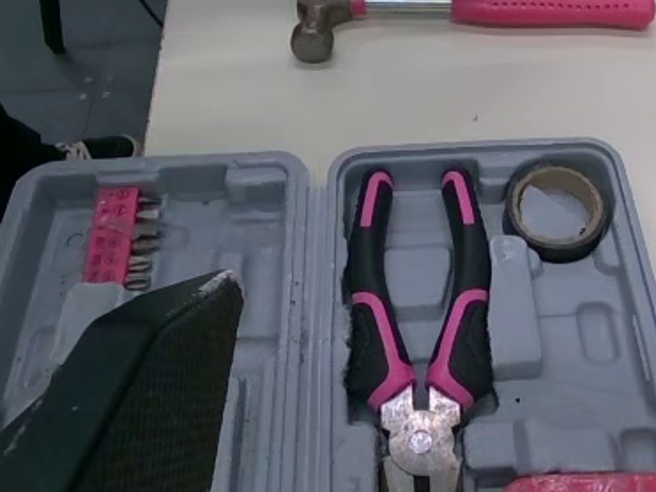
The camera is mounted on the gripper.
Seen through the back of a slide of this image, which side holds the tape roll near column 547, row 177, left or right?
Left
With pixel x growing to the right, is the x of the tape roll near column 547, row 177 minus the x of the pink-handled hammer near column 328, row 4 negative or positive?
Positive
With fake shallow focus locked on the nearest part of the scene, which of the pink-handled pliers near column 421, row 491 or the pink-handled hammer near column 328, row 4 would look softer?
The pink-handled hammer
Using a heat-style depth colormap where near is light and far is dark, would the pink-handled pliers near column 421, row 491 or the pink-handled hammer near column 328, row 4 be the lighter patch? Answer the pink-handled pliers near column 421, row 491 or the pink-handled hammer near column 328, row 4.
The pink-handled pliers
